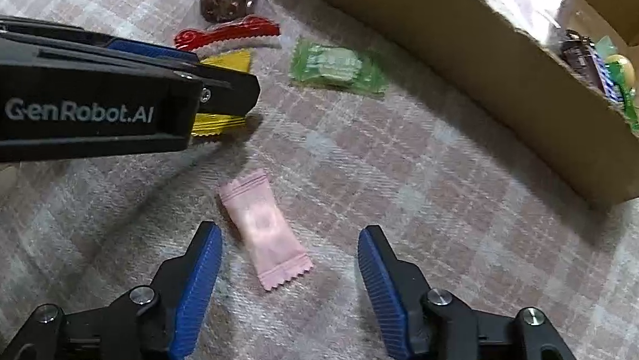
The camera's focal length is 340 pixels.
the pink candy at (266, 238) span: 50 mm
